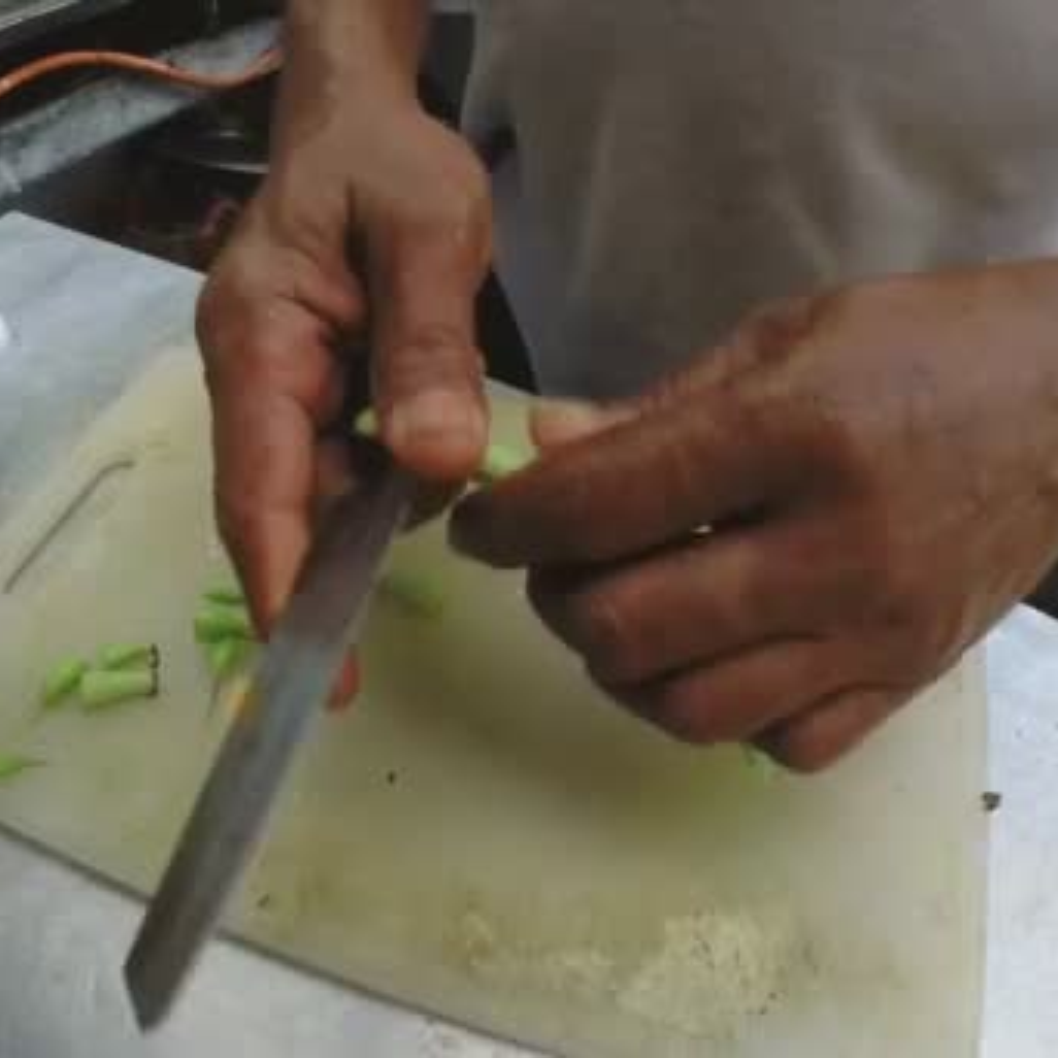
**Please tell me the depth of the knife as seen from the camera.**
Approximately 44.7 cm.

